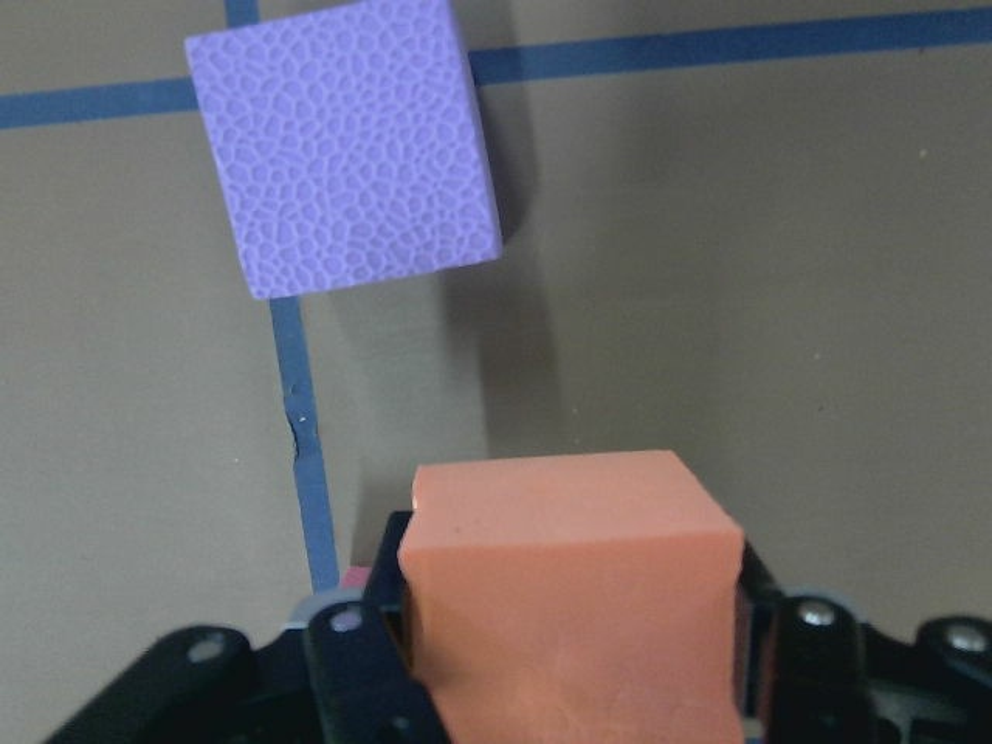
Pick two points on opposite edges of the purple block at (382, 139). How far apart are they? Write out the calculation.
Actual span: about 6.0 cm
Edge pixels: (219, 175), (478, 119)
Span in pixels = sqrt((478 - 219)^2 + (175 - 119)^2) = 265 px
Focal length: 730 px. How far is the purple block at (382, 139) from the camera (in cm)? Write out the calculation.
Depth = focal length * actual span / span in pixels = 730 * 6.0 / 265 = 16.5 cm
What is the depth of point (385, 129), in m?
0.161
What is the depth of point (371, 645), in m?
0.103
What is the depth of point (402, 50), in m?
0.157
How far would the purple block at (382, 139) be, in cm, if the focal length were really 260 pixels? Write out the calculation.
Depth = focal length * actual span / span in pixels = 260 * 6.0 / 265 = 5.9 cm
